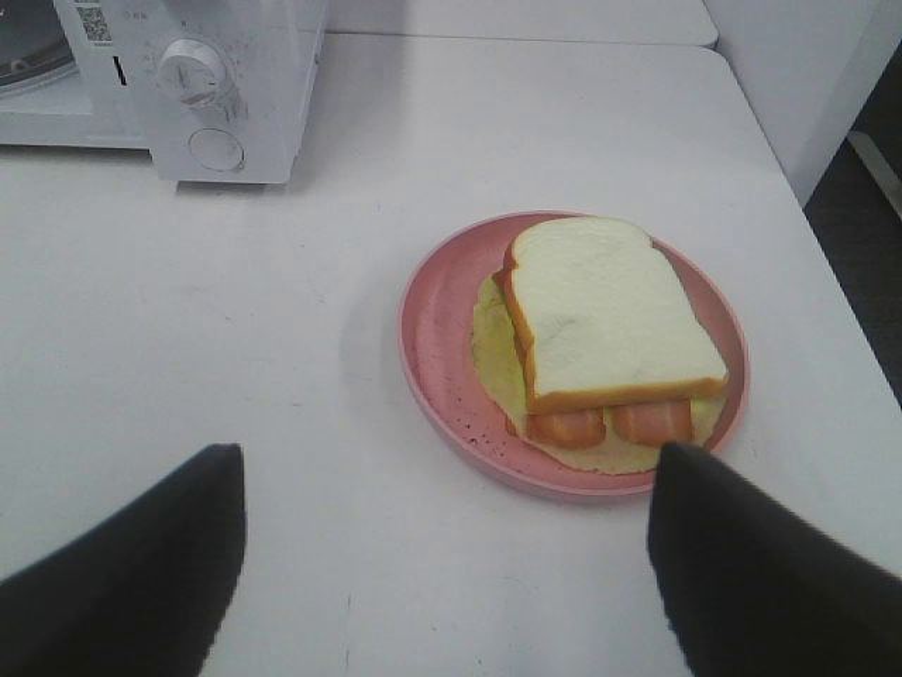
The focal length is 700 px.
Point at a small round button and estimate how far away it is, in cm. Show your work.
Position in the image: (214, 148)
Opposite edges: (189, 149), (243, 149)
Apparent size = 243 - 189 = 54 px
Physical size ≈ 3.6 cm
Depth = focal length * physical size / apparent size = 700 * 3.6 / 54 = 46.7 cm
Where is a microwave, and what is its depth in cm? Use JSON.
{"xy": [202, 83], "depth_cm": 43.2}
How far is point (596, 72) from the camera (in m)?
0.661
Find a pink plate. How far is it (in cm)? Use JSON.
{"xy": [440, 296], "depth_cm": 45.5}
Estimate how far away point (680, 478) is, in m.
0.109
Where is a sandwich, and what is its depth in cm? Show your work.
Position in the image: (602, 370)
Opposite edges: (495, 401), (687, 296)
Apparent size = sqrt((687 - 495)^2 + (401 - 296)^2) = 219 px
Physical size ≈ 12.7 cm
Depth = focal length * physical size / apparent size = 700 * 12.7 / 219 = 40.6 cm
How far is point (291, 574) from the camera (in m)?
0.351
